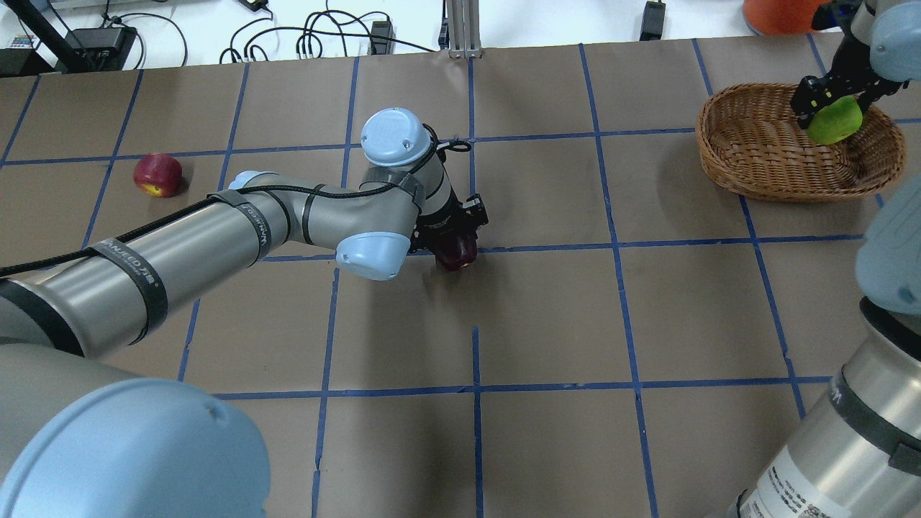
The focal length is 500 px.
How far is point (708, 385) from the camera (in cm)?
77.0
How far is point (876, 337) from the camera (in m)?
0.333
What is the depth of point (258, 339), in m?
0.836
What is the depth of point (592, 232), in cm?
88.6
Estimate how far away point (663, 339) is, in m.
0.801
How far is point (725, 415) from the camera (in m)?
0.750
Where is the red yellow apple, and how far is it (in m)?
(157, 175), 0.910 m
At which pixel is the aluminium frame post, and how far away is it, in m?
(463, 16), 0.972 m
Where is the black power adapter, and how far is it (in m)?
(378, 46), 1.169 m
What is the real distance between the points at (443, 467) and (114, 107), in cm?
101.5
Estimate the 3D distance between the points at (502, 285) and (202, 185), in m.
0.617
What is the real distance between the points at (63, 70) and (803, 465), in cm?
152.6
